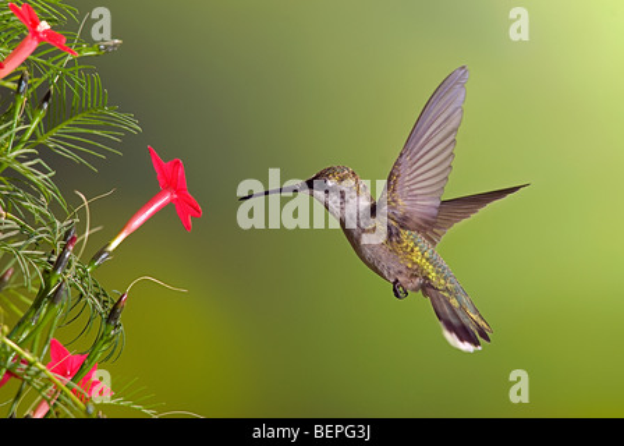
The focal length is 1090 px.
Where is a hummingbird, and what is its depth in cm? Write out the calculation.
Location: (412, 213)
Opposite edges: (435, 91), (451, 344)
Apparent size = √((451 - 435)² + (344 - 91)²) = 254 px
Actual size ≈ 7.8 cm
Depth = focal length · actual size / apparent size = 1090 · 7.8 / 254 = 33.5 cm
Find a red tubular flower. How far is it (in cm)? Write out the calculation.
Location: (158, 202)
Opposite edges: (92, 268), (184, 176)
Apparent size = √((184 - 92)² + (268 - 176)²) = 130 px
Actual size ≈ 3.1 cm
Depth = focal length · actual size / apparent size = 1090 · 3.1 / 130 = 26.0 cm
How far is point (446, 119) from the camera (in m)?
0.320
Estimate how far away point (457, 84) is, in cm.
31.8
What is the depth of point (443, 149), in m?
0.327
